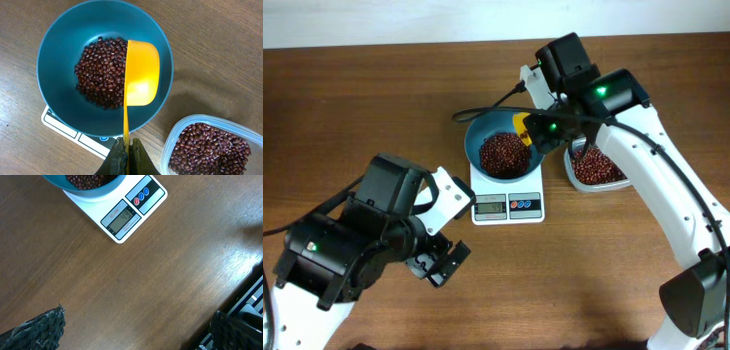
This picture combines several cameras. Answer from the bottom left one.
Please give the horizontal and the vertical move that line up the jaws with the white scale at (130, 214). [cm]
Left by 2.0 cm; up by 1.9 cm
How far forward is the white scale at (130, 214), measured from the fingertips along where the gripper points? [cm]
26.8 cm
